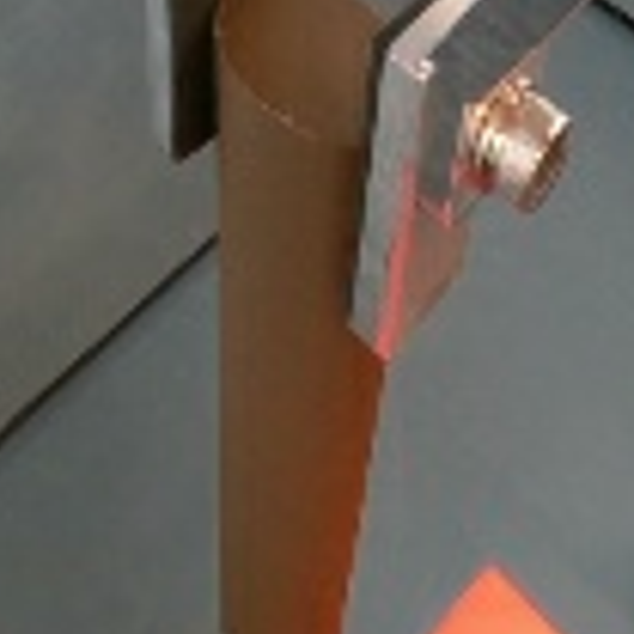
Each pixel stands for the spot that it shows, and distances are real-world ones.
How far is it from the point at (344, 381) over to the point at (423, 448)? Roughly is fine.
Answer:
290 millimeters
How far is it from the point at (246, 606) over to the point at (362, 326)? Roughly is fine.
Answer:
104 millimeters
How far is it from the point at (301, 466) over to the point at (429, 39)? Roughly is fine.
Answer:
86 millimeters
Depth to the point at (344, 381), please. Roughly is fine.
Answer:
172 millimeters
what is distance of the point at (246, 606) to the camera
Roughly is fine.
Answer:
227 millimeters
Guess how far the point at (362, 326) is from the lens. Roughly is fine.
Answer:
139 millimeters
Which one is deeper in the image, the point at (301, 466) or the point at (429, 39)?
Answer:
the point at (301, 466)
Estimate depth: the point at (411, 222). Roughly is fine.
Answer:
127 millimeters
